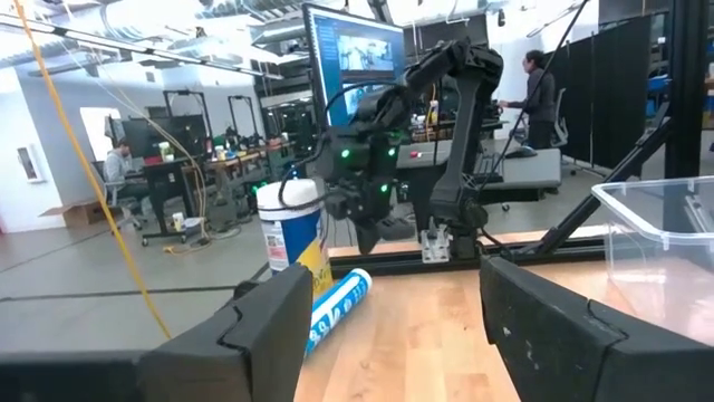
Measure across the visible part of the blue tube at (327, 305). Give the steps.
True span ≈ 4.6 cm
Endpoints: (319, 297), (340, 318)
Span in the image = √((340 − 319)² + (318 − 297)²) = 30 px
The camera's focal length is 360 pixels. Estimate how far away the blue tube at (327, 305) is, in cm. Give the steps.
Distance from the camera = focal length × true span / span in the image = 360 × 4.6 / 30 = 55.2 cm
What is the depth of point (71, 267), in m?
3.797
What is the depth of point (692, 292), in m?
0.345
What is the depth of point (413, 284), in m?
0.659
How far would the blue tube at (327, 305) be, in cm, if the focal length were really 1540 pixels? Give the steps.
Distance from the camera = focal length × true span / span in the image = 1540 × 4.6 / 30 = 236.1 cm
